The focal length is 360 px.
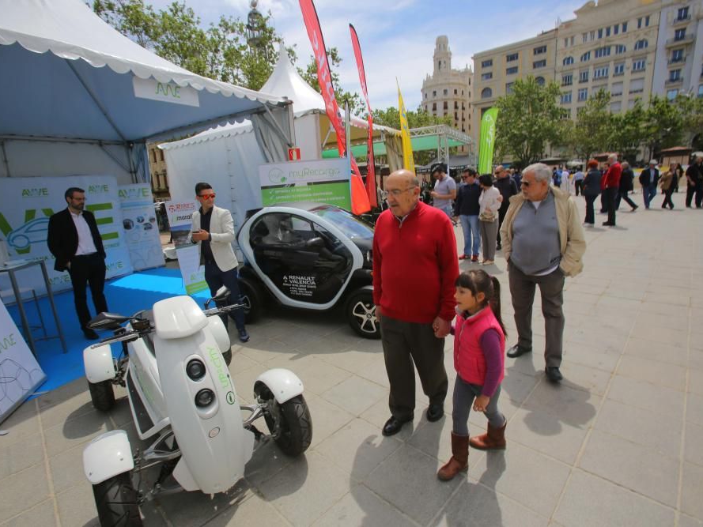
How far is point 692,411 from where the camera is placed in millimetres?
2718

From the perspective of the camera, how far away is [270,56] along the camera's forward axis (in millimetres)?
21836

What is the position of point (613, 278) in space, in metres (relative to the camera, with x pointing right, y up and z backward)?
(4.09, -0.23, -5.85)

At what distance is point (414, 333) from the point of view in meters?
2.38

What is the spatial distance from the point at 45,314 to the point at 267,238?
4.29 meters

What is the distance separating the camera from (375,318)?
406cm

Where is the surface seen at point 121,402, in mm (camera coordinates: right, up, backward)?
(-2081, -1256, -3167)

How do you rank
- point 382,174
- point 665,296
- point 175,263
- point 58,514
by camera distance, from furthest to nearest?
point 382,174, point 175,263, point 665,296, point 58,514

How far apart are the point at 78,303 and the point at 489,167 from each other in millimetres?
11778

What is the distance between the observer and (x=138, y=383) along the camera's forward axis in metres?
2.40

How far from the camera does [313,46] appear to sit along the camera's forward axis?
7287 millimetres

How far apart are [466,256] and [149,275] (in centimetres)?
692

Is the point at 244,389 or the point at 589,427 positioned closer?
the point at 589,427

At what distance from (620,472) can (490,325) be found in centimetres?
124

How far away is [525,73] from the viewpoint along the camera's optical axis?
230ft

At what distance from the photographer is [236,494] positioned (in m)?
2.12

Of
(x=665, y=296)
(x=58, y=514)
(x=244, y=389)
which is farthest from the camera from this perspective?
(x=665, y=296)

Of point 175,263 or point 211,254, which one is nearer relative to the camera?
point 211,254

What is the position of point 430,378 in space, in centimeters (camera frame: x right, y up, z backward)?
(55, -81, -255)

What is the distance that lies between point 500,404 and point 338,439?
131cm

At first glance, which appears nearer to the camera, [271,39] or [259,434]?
[259,434]

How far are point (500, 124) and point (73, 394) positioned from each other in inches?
1898

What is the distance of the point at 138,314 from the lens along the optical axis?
2596 mm
